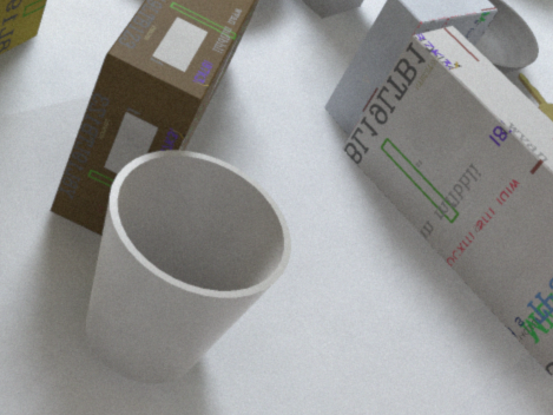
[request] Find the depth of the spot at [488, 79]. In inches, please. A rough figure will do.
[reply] 20 inches
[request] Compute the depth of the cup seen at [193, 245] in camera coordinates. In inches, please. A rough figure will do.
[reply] 17 inches
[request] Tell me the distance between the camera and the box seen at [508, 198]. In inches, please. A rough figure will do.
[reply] 20 inches
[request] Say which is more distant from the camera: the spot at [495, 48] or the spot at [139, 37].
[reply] The spot at [495, 48]
